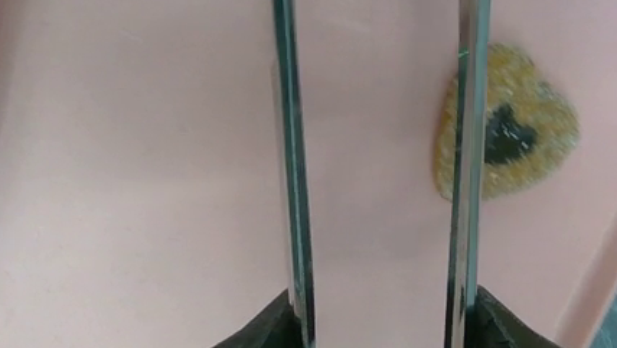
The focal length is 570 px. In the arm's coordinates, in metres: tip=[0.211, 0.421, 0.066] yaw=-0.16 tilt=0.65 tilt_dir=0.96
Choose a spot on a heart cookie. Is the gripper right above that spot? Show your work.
Heart cookie: pixel (508, 137)
Where the gripper would land: (341, 240)
Error right in the image ≈ 0.053 m
Error up in the image ≈ 0.034 m
Image right, in the arm's axes = (cos(yaw), sin(yaw)) = (cos(-0.16), sin(-0.16)) = (0.987, -0.159)
Image up, in the arm's axes = (-sin(yaw), cos(yaw)) = (0.159, 0.987)
Move = error right × image right + error up × image up = 0.053 × (0.987, -0.159) + 0.034 × (0.159, 0.987) = (0.058, 0.025) m
New position = tip + move = (0.211, 0.421) + (0.058, 0.025) = (0.269, 0.446) m
Length of the move = √(0.058² + 0.025²) = 0.063 m
Lined up (within 0.02 m)? 0.063 ≥ 0.02, so no
